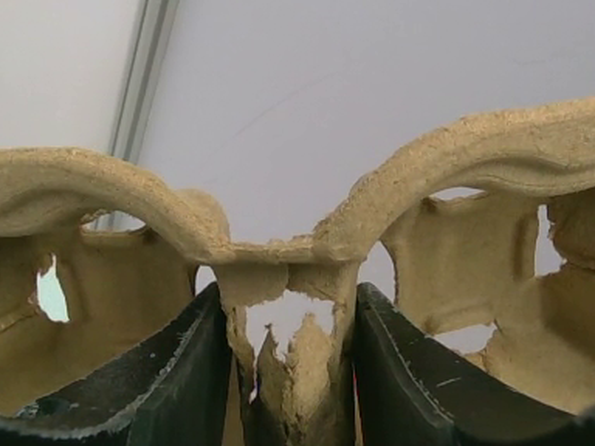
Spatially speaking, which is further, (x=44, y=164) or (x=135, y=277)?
(x=135, y=277)

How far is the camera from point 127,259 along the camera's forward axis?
15.2 cm

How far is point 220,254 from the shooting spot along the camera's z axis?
10.8 centimetres

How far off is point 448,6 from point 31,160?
1.195 feet

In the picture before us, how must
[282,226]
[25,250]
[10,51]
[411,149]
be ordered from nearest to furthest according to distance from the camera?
[411,149] < [25,250] < [282,226] < [10,51]

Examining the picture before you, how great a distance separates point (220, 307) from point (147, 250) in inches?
1.43

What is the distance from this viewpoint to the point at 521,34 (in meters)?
0.374

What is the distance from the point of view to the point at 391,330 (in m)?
0.107

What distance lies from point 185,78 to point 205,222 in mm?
581

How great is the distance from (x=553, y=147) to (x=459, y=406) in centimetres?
5.2

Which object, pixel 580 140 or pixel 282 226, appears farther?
pixel 282 226

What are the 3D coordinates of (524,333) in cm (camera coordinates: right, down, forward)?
(6.1, 3.0, 16.3)

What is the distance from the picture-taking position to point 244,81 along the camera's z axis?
0.574 metres

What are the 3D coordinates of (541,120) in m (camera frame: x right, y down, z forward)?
(0.041, -0.017, 0.101)

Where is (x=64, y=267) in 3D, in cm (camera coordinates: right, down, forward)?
(-6.0, 1.1, 15.6)

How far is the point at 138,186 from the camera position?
0.341ft

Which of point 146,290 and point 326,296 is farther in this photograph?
point 146,290

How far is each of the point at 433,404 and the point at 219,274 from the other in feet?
0.172

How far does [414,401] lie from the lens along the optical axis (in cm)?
7.6

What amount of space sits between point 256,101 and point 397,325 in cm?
47.6

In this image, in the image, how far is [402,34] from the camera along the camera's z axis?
43.8 centimetres

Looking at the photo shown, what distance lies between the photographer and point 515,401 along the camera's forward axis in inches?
2.98

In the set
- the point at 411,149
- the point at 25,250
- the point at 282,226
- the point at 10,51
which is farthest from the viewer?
the point at 10,51
